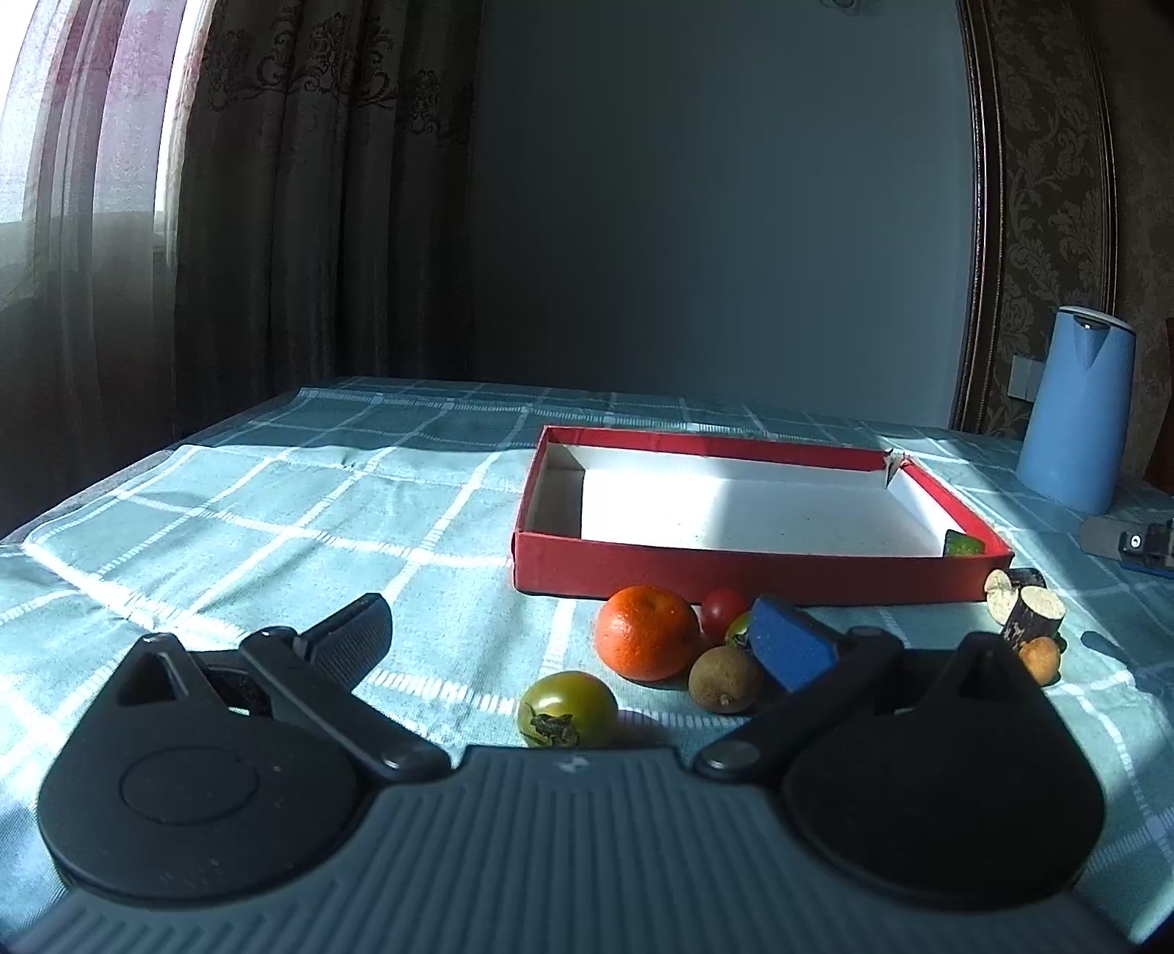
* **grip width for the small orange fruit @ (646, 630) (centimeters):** 4.5
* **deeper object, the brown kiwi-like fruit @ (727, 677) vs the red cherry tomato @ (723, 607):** red cherry tomato
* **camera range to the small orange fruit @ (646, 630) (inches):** 8.4
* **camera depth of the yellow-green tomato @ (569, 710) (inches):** 6.4
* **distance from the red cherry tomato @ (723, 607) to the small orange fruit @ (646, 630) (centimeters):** 5.0
